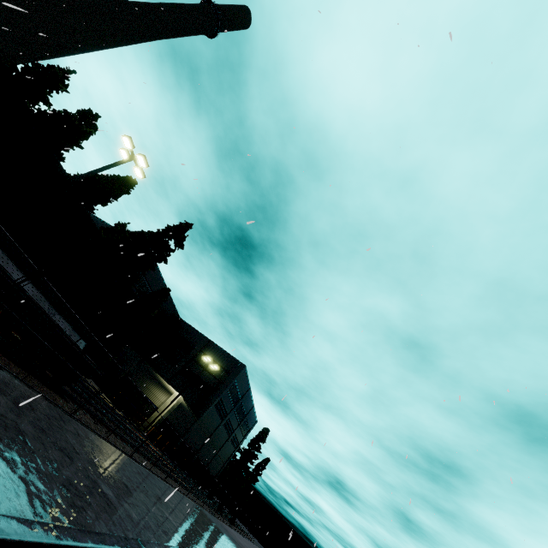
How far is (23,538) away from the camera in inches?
118

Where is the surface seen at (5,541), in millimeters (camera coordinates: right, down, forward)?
(-2757, 2748, 2814)

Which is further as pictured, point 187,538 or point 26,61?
point 26,61

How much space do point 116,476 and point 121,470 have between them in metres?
1.26

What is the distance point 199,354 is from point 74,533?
43.2 meters

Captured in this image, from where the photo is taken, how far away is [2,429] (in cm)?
458

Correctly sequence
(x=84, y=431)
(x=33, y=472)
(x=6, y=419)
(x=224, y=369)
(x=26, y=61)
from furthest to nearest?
(x=26, y=61) > (x=224, y=369) > (x=84, y=431) > (x=6, y=419) > (x=33, y=472)

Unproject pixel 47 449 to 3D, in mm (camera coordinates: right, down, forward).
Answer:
(-4559, 3525, 5516)

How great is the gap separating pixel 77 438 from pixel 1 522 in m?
6.04

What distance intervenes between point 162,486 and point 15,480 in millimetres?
12953

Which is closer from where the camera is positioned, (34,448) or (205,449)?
(34,448)

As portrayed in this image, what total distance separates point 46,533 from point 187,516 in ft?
43.0

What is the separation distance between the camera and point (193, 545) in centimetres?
957

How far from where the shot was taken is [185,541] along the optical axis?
904 cm

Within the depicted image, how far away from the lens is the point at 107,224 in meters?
44.8

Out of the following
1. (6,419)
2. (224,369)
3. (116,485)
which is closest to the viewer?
(6,419)

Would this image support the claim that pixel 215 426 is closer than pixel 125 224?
No

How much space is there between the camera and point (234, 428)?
50562 mm

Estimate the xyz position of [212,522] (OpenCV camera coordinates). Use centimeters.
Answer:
(-455, 1848, 2036)

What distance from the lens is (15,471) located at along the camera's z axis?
3.95m

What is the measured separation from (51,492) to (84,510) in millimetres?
829

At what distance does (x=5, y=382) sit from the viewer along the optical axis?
652 cm

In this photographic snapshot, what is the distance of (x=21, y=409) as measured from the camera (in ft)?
19.7
